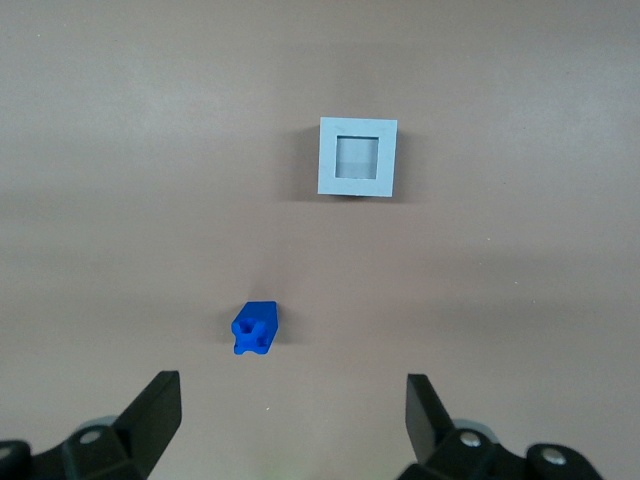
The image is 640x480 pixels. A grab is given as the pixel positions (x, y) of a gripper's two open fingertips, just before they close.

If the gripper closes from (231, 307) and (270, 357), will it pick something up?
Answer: Yes

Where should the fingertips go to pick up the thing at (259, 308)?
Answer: [[251, 360], [255, 300]]

